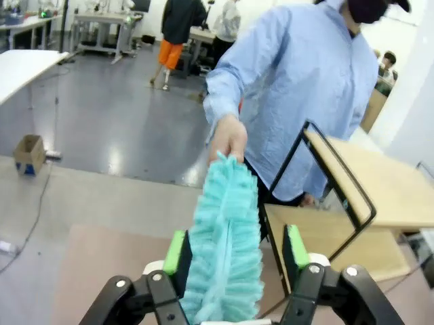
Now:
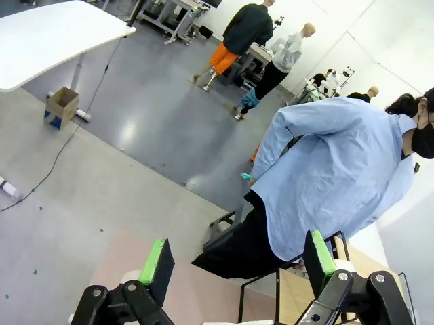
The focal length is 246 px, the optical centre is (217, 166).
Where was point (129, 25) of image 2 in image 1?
[60, 52]
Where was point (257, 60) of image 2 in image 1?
[205, 44]
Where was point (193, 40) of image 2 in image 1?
[139, 51]
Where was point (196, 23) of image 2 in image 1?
[135, 34]
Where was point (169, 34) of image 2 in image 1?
[114, 54]
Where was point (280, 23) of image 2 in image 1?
[213, 2]
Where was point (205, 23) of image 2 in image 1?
[145, 31]
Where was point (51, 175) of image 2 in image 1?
[40, 220]
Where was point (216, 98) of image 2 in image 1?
[179, 93]
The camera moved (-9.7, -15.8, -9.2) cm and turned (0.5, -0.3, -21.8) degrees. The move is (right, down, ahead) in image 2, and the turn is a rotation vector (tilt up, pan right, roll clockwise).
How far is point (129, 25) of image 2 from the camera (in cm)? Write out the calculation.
In image 1: (60, 52)
Lens distortion: too large to triangulate
Depth by eye ≈ 148.0 cm
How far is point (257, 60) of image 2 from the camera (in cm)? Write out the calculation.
In image 1: (205, 44)
Lens distortion: too large to triangulate
Depth by eye ≈ 460.8 cm
